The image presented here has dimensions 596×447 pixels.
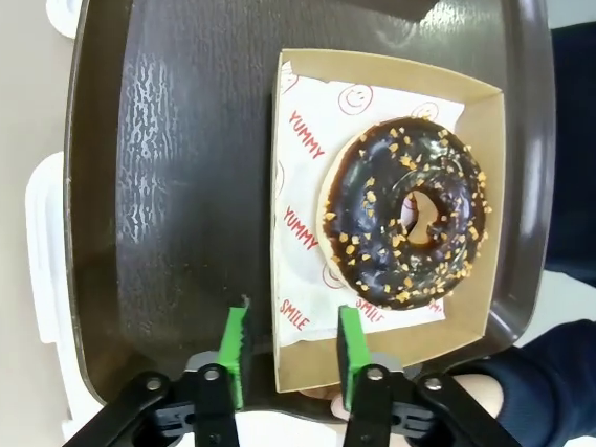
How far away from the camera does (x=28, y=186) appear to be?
0.28 meters

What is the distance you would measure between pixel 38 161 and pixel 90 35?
24.8cm

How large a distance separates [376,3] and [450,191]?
108 mm

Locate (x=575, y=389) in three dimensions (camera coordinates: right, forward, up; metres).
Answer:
(0.196, 0.196, -0.116)

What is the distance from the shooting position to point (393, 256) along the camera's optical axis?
161 mm

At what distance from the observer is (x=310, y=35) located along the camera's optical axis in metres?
0.17

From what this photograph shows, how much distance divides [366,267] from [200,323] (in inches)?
3.17

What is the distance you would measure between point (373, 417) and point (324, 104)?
0.425ft

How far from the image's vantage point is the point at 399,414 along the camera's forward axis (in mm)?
94

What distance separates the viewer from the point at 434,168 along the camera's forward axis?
162 mm

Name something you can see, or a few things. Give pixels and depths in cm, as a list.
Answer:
- chocolate donut [407, 215]: 17.4 cm
- tray [181, 175]: 15.8 cm

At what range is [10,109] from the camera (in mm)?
279

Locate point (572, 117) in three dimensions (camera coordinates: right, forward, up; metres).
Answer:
(0.329, 0.356, 0.126)

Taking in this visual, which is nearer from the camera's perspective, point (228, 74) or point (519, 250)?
point (228, 74)

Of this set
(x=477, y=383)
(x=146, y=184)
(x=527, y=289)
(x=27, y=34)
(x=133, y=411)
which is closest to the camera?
(x=133, y=411)

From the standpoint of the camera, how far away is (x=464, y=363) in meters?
0.21

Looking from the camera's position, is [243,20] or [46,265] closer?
[243,20]

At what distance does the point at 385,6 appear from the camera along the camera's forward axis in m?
0.18
